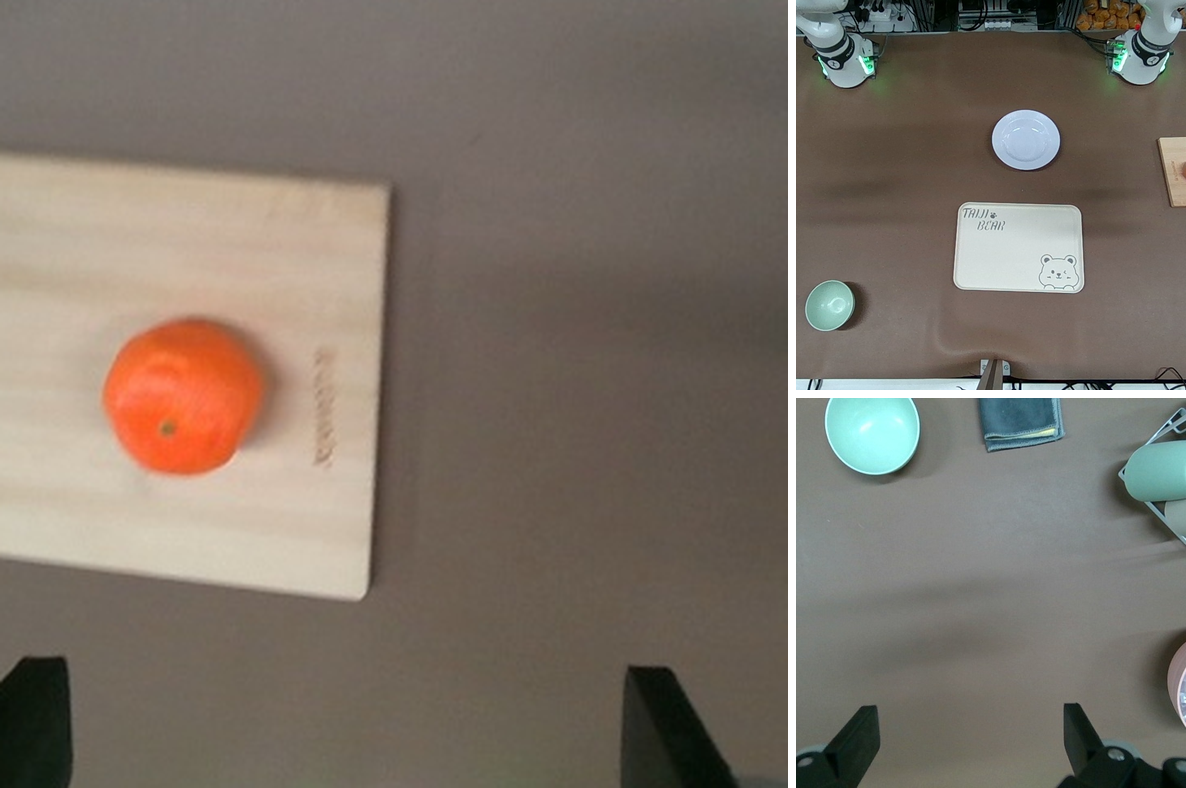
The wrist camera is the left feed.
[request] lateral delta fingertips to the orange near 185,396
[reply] Left: 9.3 cm.
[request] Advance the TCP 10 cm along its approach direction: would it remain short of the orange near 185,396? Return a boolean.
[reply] True
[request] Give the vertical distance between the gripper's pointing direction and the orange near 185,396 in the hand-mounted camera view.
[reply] Up: 2.2 cm.
